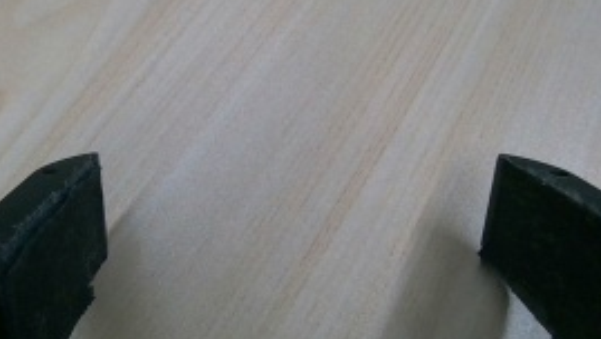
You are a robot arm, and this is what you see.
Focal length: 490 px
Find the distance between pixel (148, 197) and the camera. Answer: Pixel (148, 197) lies at roughly 0.108 m from the camera.
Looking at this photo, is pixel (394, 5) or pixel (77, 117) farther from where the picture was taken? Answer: Comparing pixel (77, 117) and pixel (394, 5), the more distant object is pixel (394, 5).
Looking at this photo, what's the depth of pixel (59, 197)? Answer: The distance between the lens and pixel (59, 197) is 0.070 m.
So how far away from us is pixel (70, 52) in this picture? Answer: The estimated depth of pixel (70, 52) from the camera is 0.123 m.
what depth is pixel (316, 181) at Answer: The depth at pixel (316, 181) is 0.113 m.
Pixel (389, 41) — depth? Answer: The depth at pixel (389, 41) is 0.134 m.
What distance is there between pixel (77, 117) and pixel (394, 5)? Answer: Pixel (77, 117) and pixel (394, 5) are 0.092 m apart.
